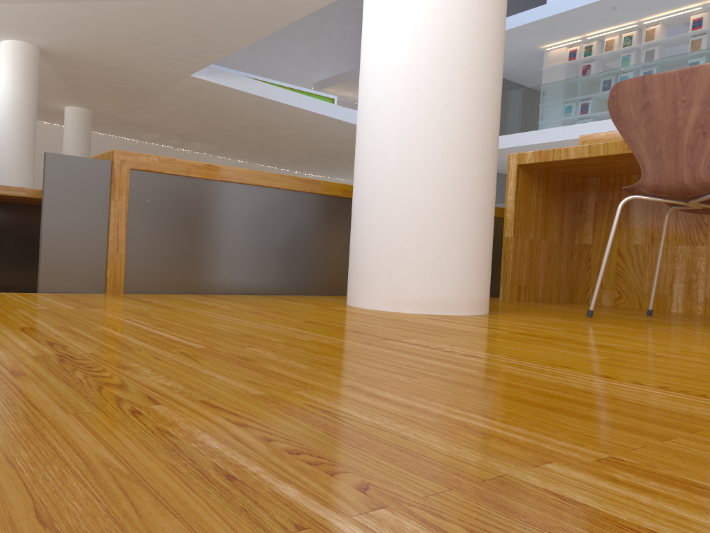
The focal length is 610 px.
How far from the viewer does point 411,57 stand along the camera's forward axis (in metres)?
1.66

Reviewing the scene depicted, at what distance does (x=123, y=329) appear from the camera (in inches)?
40.3

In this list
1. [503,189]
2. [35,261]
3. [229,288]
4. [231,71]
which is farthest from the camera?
[503,189]

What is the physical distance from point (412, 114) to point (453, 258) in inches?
15.9

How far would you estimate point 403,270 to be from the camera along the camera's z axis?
65.6 inches

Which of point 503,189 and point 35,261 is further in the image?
point 503,189

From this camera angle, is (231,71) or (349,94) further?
(349,94)

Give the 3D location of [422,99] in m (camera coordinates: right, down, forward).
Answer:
(0.18, -0.45, 1.65)

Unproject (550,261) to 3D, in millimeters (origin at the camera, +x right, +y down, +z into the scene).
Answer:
(838, -19, 2641)

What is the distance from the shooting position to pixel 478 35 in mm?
1676

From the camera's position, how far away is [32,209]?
388 centimetres

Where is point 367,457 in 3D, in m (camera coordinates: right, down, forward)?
(0.01, 0.13, 0.43)

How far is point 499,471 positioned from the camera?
1.37 ft

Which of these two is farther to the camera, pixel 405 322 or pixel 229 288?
pixel 229 288

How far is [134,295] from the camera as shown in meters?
1.74

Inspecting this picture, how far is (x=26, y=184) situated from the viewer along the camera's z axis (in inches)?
292

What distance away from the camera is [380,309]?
5.56ft

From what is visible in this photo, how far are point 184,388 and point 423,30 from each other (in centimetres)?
133

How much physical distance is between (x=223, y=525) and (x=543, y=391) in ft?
1.57

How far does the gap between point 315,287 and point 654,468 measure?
70.5 inches

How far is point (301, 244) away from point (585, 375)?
1.44 metres

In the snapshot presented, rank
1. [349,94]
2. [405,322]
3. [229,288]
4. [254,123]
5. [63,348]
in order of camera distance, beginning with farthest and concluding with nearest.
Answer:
[349,94] → [254,123] → [229,288] → [405,322] → [63,348]

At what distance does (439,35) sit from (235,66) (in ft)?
42.9
